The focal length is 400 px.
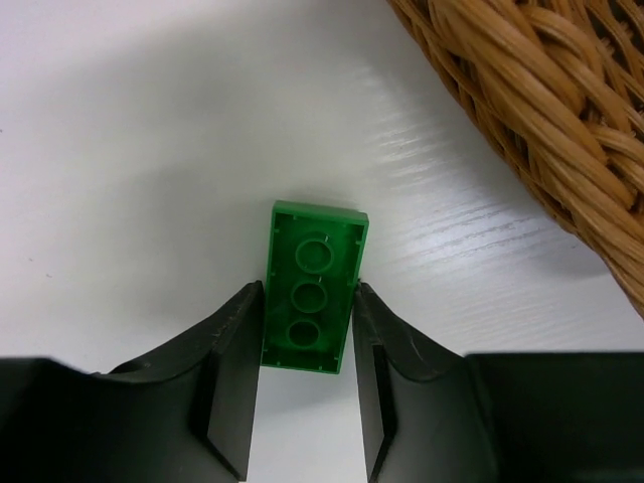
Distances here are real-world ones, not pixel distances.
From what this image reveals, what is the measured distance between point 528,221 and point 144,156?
5.36 inches

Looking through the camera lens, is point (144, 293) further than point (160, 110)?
Yes

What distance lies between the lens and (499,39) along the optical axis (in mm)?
63

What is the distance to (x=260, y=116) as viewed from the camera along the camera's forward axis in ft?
0.418

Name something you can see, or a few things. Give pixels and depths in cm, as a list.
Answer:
- table (151, 151): 13.1 cm
- dark green brick (312, 287): 14.0 cm
- wicker tray (523, 91): 6.6 cm

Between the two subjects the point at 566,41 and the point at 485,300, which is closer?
the point at 566,41

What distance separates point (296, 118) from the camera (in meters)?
0.128

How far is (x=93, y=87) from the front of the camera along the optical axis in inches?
4.87

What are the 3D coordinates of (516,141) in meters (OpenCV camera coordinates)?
(0.055, -0.029, 0.112)

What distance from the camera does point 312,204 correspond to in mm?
137

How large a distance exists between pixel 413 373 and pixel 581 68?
5.9 centimetres

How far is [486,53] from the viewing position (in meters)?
0.065

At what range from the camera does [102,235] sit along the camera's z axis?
0.469 ft

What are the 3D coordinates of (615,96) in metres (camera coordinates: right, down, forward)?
(0.052, -0.026, 0.070)

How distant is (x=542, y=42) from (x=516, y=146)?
0.168 feet

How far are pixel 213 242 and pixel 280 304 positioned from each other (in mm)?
33

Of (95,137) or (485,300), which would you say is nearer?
(95,137)

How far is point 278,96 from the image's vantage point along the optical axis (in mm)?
125
